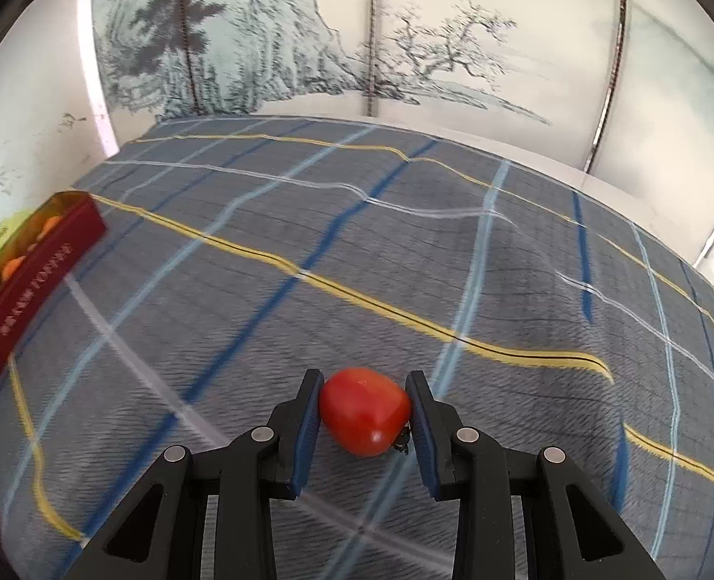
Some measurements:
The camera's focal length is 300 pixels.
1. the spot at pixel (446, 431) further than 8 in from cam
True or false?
false
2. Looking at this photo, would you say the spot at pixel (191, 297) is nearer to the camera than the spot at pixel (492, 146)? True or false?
true
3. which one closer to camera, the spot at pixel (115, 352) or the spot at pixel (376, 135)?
the spot at pixel (115, 352)
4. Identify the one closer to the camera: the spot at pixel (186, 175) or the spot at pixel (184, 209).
the spot at pixel (184, 209)
